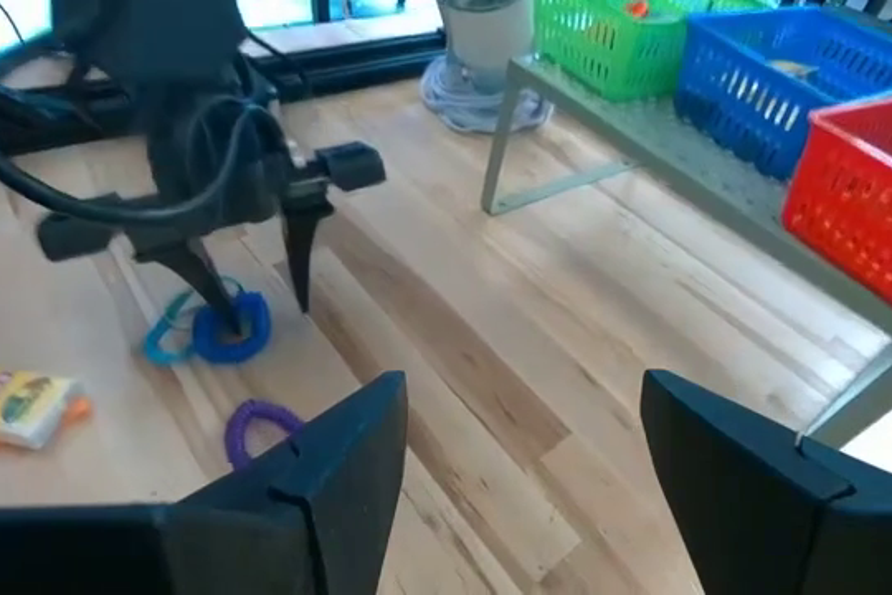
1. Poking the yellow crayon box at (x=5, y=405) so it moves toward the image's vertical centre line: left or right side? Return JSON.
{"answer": "left"}
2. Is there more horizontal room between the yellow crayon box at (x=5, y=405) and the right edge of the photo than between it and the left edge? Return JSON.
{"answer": "yes"}
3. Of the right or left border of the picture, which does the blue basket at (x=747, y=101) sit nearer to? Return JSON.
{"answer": "right"}
